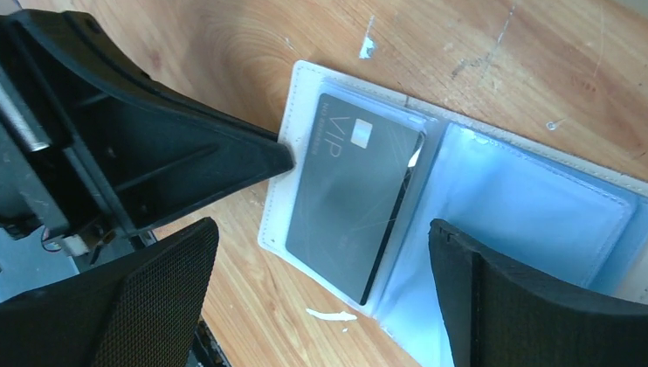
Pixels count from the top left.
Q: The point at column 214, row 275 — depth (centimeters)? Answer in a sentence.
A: The distance from the camera to the point at column 214, row 275 is 26.2 cm.
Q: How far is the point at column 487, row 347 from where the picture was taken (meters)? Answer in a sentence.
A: The estimated depth of the point at column 487, row 347 from the camera is 0.091 m.
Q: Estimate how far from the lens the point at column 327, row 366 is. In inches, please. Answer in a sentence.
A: The depth of the point at column 327, row 366 is 8.2 in.
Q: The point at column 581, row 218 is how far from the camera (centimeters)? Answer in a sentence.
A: The distance from the camera to the point at column 581, row 218 is 11.9 cm.
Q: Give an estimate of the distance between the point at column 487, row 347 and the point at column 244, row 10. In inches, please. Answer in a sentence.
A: The distance separating the point at column 487, row 347 and the point at column 244, row 10 is roughly 7.7 in.
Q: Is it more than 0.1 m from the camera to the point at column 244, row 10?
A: yes
